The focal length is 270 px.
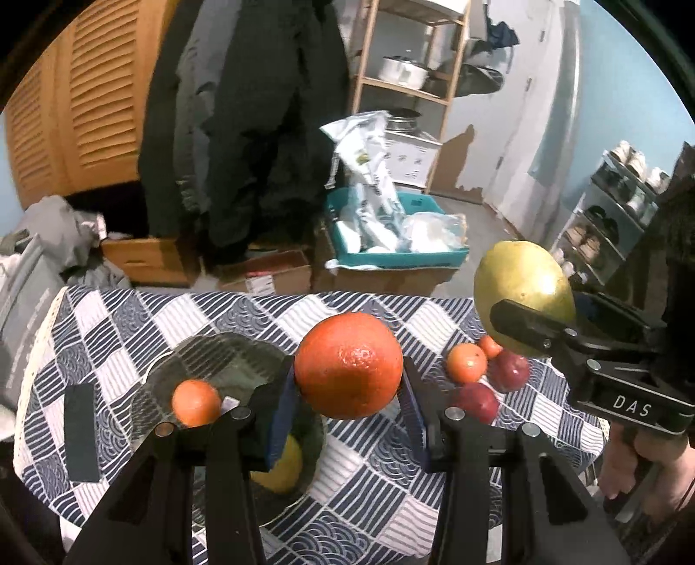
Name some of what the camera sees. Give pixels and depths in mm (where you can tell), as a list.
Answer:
- glass bowl [243,360]
- orange [349,363]: 96 mm

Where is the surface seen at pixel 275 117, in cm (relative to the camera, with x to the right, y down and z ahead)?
(-13.9, -34.8, 43.3)

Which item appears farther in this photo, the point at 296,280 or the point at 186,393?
the point at 296,280

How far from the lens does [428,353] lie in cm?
41.1

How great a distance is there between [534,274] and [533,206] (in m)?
1.860

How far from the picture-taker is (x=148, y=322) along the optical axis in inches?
13.33

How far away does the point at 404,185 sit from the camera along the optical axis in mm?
810

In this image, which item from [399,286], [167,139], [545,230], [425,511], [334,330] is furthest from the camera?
[545,230]

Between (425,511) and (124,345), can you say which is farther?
(124,345)

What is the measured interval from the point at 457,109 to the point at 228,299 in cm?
170.6

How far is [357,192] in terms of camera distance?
0.572m

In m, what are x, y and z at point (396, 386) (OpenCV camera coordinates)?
(0.021, 0.038, 0.103)

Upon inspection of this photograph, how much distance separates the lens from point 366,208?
0.614 metres

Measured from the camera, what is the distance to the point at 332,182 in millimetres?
538

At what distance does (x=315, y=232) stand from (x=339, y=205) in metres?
0.108

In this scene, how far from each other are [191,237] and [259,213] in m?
0.312

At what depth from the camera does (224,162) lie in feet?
1.433

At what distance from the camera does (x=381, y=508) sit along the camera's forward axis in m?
0.229
